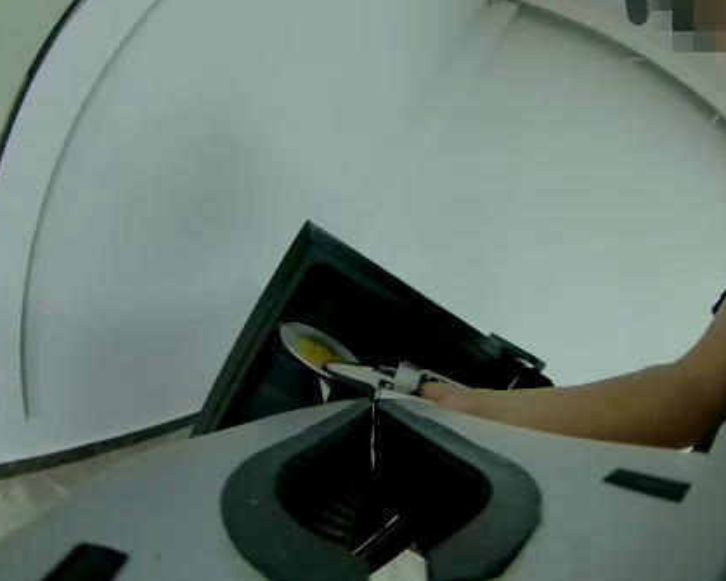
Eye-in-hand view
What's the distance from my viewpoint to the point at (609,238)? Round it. roughly 78 centimeters
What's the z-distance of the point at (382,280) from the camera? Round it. roughly 32 centimeters
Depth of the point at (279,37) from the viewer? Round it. roughly 41 centimeters
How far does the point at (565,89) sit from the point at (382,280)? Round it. roughly 140 centimeters
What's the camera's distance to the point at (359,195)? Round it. roughly 100 centimeters
